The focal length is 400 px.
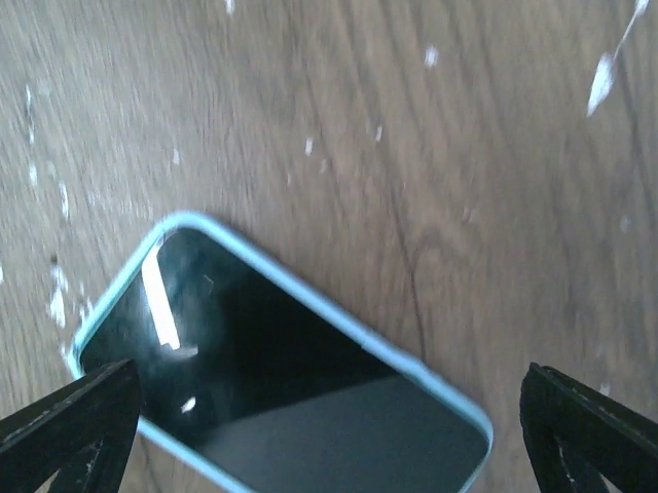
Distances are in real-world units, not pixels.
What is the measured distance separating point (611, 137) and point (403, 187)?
0.088 meters

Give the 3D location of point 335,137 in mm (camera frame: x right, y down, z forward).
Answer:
(3, -42, 153)

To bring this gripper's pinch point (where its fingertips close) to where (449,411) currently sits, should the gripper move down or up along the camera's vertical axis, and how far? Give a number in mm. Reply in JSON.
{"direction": "down", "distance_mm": 28}

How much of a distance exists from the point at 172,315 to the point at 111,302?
2.2cm

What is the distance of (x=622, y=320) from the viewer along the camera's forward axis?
6.56 inches

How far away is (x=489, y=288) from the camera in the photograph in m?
0.161

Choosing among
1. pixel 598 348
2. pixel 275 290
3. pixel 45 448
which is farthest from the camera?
pixel 598 348

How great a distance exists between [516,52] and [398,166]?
6.5cm

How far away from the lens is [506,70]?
6.12 inches

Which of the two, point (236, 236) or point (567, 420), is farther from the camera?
point (236, 236)

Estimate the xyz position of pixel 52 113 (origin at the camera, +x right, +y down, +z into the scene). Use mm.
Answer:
(-100, -49, 145)

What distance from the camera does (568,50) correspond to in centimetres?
15.7

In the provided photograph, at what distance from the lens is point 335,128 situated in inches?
6.00

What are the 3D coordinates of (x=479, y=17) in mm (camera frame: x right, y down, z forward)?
(59, -88, 153)

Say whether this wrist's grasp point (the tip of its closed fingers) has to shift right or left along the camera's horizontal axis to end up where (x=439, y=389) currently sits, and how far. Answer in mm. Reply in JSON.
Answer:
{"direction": "right", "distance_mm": 41}

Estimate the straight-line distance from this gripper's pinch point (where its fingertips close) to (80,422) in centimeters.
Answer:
5.2

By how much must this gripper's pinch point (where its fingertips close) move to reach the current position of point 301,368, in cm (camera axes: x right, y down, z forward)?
(-1.1, 1.0, 5.0)

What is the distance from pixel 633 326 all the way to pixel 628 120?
8.5 centimetres

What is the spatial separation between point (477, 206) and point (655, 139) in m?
0.079

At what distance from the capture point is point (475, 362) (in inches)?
6.43

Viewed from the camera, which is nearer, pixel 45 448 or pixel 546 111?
pixel 45 448

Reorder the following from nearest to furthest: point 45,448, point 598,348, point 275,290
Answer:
point 45,448
point 275,290
point 598,348

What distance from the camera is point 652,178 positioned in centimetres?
16.3

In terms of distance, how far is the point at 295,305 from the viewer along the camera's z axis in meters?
0.144

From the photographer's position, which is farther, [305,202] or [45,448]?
[305,202]

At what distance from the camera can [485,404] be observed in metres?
0.165
